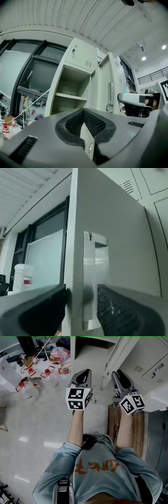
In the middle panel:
Input: Looking at this photo, is the surface at [57, 224] or the surface at [38, 237] farther from where the picture was taken? Answer in a sentence.
Output: Between the surface at [57, 224] and the surface at [38, 237], the more distant from the lens is the surface at [38, 237].
Input: Given 0.058 meters, is the surface at [73, 307] nearer the camera than that? Reply YES or NO.
Output: NO
Input: Looking at this photo, what's the depth of the surface at [25, 208]? [m] Answer in a sentence.
Output: Relative to the camera, the surface at [25, 208] sits at a depth of 2.54 meters.
Input: depth from camera for the surface at [134, 196]
[m] Answer in a sentence.
Output: The estimated depth of the surface at [134, 196] from the camera is 0.33 meters.
Input: How far does the camera sit from the surface at [53, 230]? [m] Answer in a sentence.
Output: Along the camera's viewing axis, the surface at [53, 230] is 2.28 meters out.
Input: Straight-line distance, the surface at [55, 262] to the surface at [38, 237]? [m] Answer in a sentence.
Output: The real-world distance between the surface at [55, 262] and the surface at [38, 237] is approximately 1.13 meters.
Input: Where along the depth axis is the surface at [55, 262], counting from the camera? [m] Answer in a sentence.
Output: The estimated depth of the surface at [55, 262] from the camera is 1.95 meters.
Input: how far the surface at [73, 307] from the surface at [57, 224]
[m] Answer in a sentence.
Output: The direct distance between the surface at [73, 307] and the surface at [57, 224] works out to 2.23 meters.
